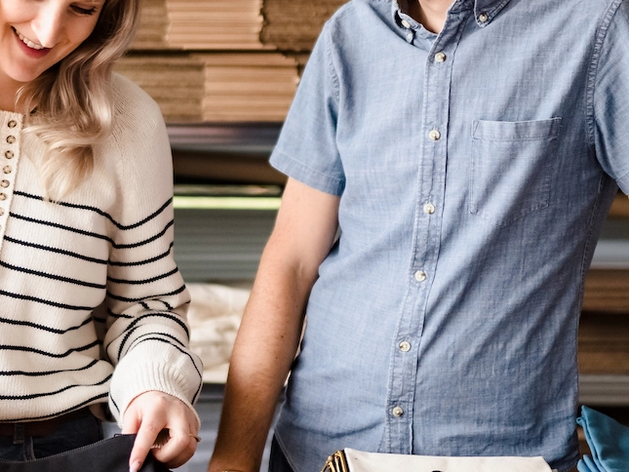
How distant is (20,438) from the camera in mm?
1309

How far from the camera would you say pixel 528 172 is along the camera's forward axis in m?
1.41

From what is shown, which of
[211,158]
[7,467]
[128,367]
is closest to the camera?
[7,467]

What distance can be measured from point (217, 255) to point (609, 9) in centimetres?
183

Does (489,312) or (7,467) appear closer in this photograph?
(7,467)

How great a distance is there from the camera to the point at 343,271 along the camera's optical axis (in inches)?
59.0

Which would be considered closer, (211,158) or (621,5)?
(621,5)

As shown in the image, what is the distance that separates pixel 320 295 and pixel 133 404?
1.28ft

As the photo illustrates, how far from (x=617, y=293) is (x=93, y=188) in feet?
5.15

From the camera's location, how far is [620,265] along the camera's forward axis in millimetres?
2708

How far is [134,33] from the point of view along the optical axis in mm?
1366

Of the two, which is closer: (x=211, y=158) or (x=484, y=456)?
(x=484, y=456)

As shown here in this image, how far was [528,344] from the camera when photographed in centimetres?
144

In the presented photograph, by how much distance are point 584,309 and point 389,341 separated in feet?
4.16

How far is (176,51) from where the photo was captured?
2.39 meters

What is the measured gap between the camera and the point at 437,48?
1442 millimetres

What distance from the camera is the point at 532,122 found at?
4.63ft

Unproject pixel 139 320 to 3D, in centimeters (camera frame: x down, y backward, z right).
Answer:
(10, -137, -21)

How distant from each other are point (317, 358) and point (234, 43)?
1028mm

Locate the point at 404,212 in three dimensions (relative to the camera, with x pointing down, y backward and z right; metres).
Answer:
(-0.03, -1.44, 0.11)

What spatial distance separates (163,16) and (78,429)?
1.21 metres

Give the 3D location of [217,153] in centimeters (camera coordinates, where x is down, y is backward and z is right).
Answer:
(-20, -283, -24)

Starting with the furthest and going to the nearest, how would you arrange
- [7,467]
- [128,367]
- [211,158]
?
1. [211,158]
2. [128,367]
3. [7,467]
